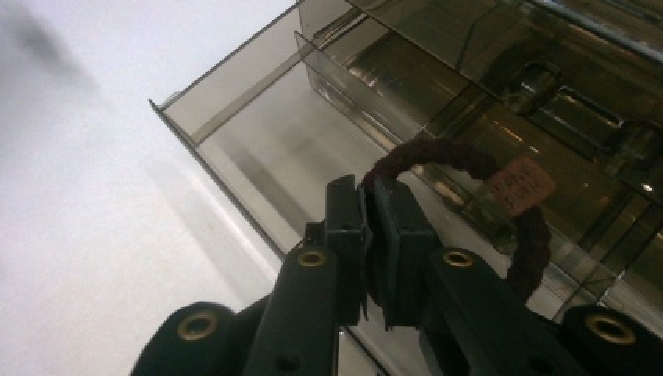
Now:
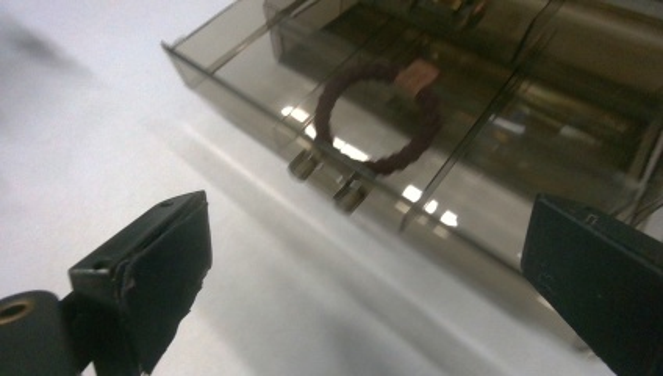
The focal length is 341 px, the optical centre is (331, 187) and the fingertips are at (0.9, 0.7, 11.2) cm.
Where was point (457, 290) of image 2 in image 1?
out of view
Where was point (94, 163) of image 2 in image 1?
[86, 217]
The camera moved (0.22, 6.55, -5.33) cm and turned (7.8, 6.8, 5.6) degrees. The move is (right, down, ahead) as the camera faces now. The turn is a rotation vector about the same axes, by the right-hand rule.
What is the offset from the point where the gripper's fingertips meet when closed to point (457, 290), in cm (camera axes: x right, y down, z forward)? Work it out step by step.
Same point in image 1: out of view, so can't triangulate
Depth ≈ 16.2 cm
Right of the camera = (x - centre x) × depth / focal length = (457 - 331) × 16.2 / 341 = 6.0 cm
Down from the camera = (y - centre y) × depth / focal length = (290 - 187) × 16.2 / 341 = 4.9 cm
From the fingertips = (right, down, depth) - fingertips = (6.0, 4.9, 16.2) - (0.9, 0.7, 11.2) = (5.1, 4.2, 5.0) cm
Between the fingers? no
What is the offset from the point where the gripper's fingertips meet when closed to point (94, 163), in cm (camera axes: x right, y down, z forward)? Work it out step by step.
Same point in image 1: (86, 217)
Lens distortion: small
Without the rotation = (86, 217) rotated by (-7.8, -6.8, -5.6) degrees = (17, 300)
Disparity in y = 300 - 163 = 137 px
Pixels from centre = 300 - 187 = 113 px
Depth = (focal length × move down - pixels from centre × move ahead) / disparity = (341 × 6.55 - 113 × (-5.33)) / 137 = (2233.55 - (-602.29)) / 137 = 2835.84 / 137 = 20.7 cm
Right of the camera = (x - centre x) × depth / focal length = (94 - 331) × 20.7 / 341 = -14.4 cm
Down from the camera = (y - centre y) × depth / focal length = (163 - 187) × 20.7 / 341 = -1.5 cm
From the fingertips = (right, down, depth) - fingertips = (-14.4, -1.5, 20.7) - (0.9, 0.7, 11.2) = (-15.3, -2.2, 9.5) cm
Between the fingers? no
